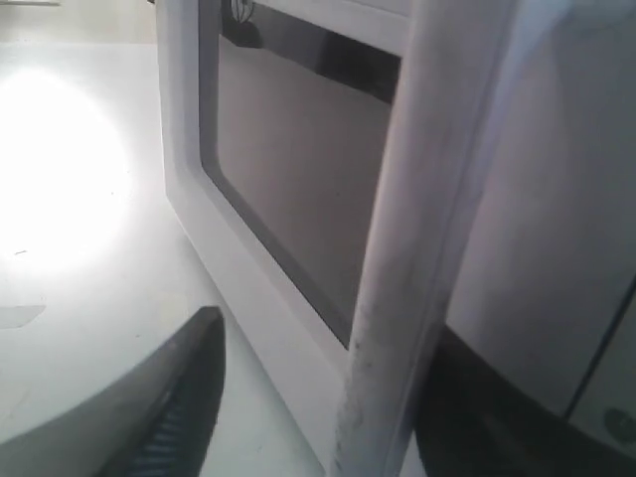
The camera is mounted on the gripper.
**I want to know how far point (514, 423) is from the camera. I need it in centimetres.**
approximately 7.3cm

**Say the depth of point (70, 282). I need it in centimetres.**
approximately 32.4cm

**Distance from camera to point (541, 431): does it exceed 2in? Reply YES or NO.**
YES

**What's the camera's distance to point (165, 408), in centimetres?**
approximately 7.6cm

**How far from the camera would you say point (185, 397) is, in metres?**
approximately 0.088m

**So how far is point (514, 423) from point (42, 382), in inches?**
approximately 10.1in

